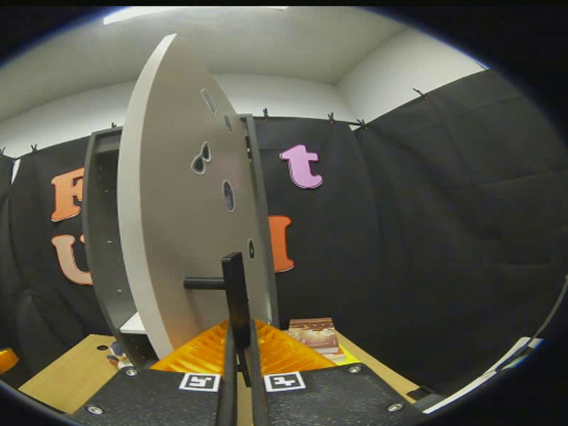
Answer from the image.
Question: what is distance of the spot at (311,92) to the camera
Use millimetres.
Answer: about 1568 millimetres

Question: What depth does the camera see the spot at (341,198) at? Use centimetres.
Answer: about 109.3 centimetres

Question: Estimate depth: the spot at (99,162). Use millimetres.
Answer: about 392 millimetres

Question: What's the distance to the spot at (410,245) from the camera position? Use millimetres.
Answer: about 973 millimetres

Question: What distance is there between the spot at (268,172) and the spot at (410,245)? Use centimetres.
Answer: about 76.8 centimetres

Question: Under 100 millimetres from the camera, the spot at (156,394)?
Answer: yes

